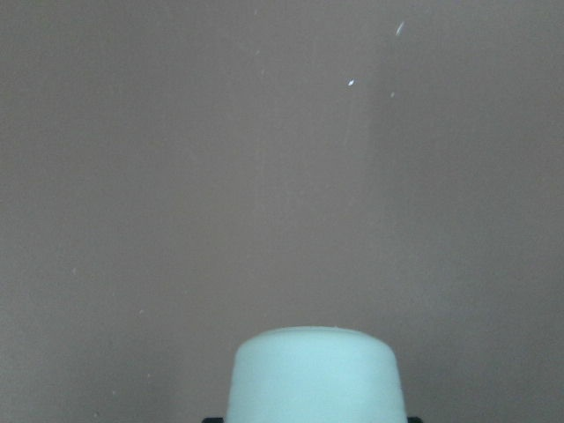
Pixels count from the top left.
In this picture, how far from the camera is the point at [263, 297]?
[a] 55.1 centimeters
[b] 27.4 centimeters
b
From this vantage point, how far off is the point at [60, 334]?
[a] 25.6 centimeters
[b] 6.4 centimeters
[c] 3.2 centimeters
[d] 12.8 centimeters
a
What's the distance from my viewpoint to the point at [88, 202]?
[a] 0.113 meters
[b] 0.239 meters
b
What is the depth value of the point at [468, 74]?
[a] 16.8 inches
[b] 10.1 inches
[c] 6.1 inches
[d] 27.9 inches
b
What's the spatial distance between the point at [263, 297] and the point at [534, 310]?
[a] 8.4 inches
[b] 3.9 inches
a
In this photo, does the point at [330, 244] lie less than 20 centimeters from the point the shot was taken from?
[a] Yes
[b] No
b
